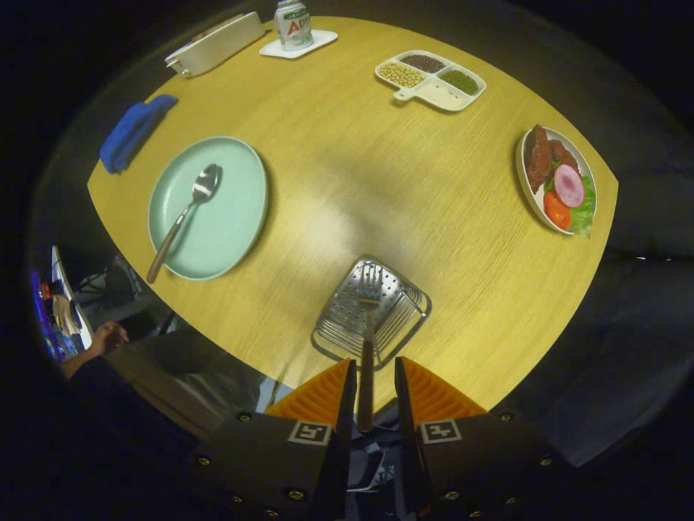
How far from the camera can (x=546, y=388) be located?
0.936 ft

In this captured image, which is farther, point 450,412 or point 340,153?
point 340,153

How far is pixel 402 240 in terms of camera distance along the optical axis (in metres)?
0.284

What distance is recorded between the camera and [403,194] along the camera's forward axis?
0.275 m

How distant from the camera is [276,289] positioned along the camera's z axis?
0.305m

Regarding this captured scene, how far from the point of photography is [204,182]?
10.50 inches

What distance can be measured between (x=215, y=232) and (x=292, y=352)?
0.725ft

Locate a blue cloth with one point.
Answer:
(131, 132)

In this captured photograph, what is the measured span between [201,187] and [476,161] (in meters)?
0.375

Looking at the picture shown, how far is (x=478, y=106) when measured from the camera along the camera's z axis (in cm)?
24.4

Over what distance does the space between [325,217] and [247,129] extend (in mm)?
199

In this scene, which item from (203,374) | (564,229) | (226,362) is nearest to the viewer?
(564,229)

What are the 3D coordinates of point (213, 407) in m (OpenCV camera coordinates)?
(-0.274, 0.312, 0.315)

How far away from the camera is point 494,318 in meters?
0.292

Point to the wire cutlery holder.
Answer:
(401, 323)

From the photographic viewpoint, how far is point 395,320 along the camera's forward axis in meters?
0.298

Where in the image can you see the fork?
[366, 340]

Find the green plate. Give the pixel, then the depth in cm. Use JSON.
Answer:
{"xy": [208, 207], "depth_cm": 28.1}

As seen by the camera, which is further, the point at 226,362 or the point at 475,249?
the point at 226,362

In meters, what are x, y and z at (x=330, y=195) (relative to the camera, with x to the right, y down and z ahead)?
(-0.022, -0.092, 0.281)

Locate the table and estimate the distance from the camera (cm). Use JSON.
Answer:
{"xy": [359, 166], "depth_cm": 27.2}

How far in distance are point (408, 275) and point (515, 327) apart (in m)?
0.210

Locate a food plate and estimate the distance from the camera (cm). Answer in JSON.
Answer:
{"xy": [558, 181], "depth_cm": 23.0}
